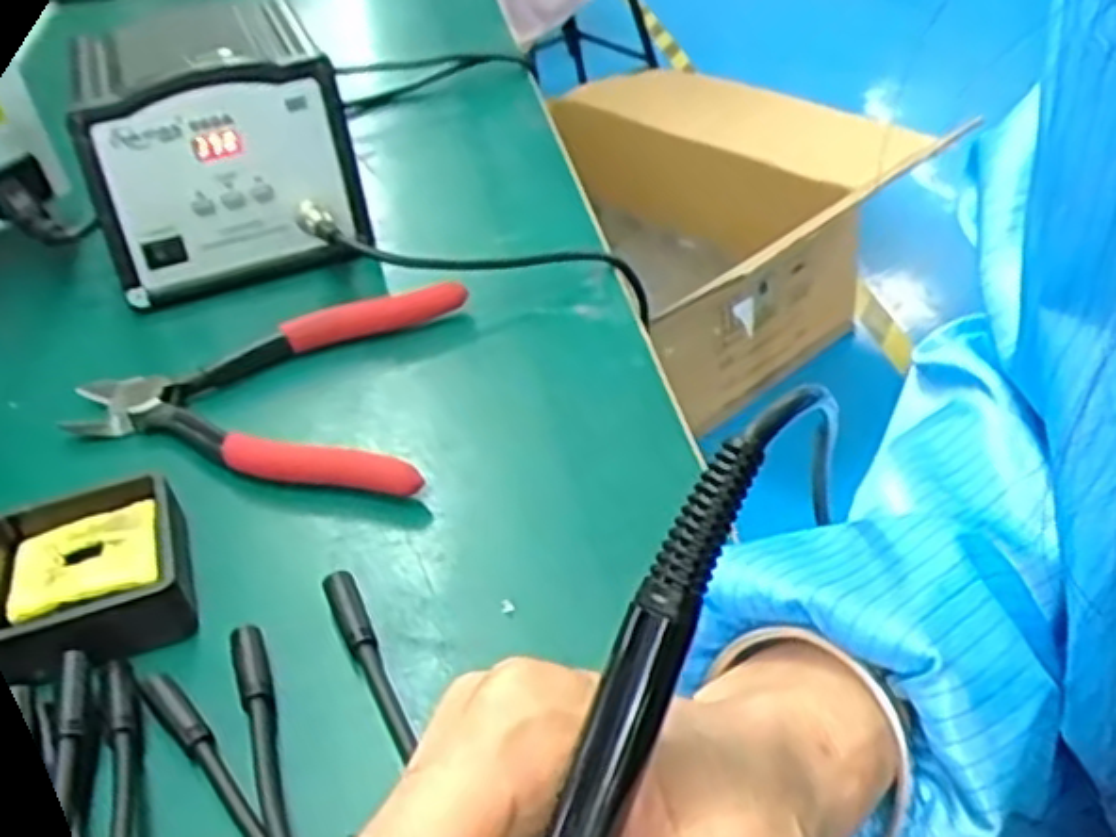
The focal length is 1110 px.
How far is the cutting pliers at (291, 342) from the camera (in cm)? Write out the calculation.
Opposite edges: (63, 427), (415, 468)
Real size across the view ≈ 15.5 cm
Size in the image = √((415 - 63)² + (468 - 427)²) = 354 px
Distance = focal length × real size / size in the image = 1110 × 15.5 / 354 = 48.6 cm
